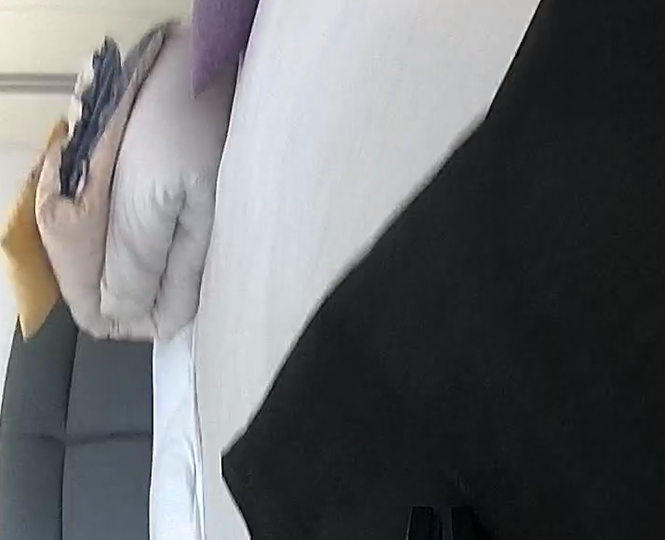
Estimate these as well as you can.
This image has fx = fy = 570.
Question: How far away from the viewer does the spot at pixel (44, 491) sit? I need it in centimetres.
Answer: 162.2 cm, roughly.

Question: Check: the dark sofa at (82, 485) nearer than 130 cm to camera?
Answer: no

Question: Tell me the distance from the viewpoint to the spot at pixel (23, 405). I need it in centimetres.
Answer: It's roughly 183.1 cm from the lens.

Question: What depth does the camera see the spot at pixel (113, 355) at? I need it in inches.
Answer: 79.1 in, roughly.

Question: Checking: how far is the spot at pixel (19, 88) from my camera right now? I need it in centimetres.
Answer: About 255.4 cm.

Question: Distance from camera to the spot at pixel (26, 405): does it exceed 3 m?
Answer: no

